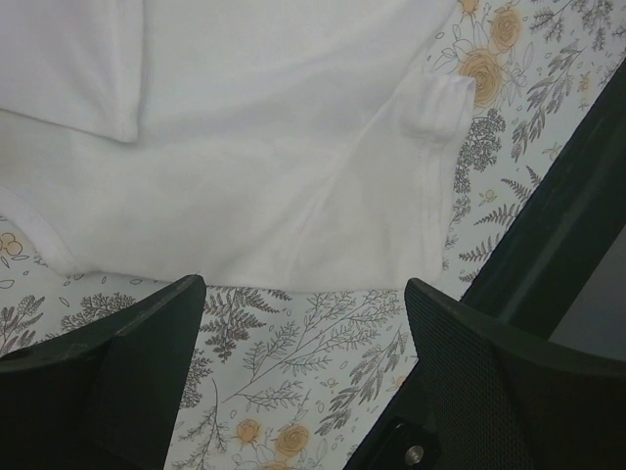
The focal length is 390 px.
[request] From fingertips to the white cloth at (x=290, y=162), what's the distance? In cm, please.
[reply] 12.6 cm from the fingertips.
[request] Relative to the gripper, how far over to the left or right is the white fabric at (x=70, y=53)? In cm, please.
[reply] 12.5 cm to the left or so.
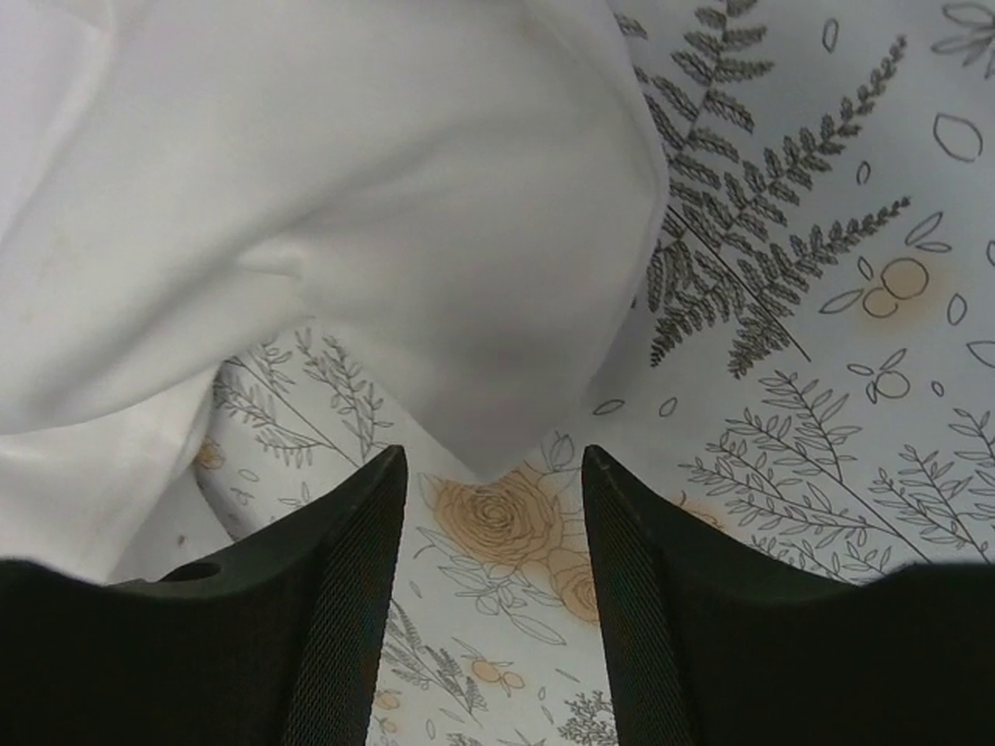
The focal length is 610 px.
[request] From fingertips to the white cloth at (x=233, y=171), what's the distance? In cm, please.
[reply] 8.4 cm from the fingertips.
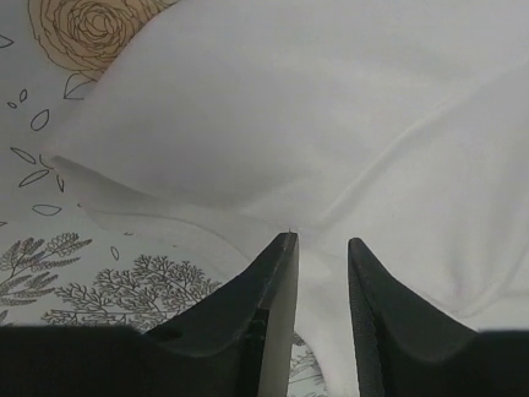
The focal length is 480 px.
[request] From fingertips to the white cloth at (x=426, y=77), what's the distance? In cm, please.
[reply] 8.6 cm from the fingertips.
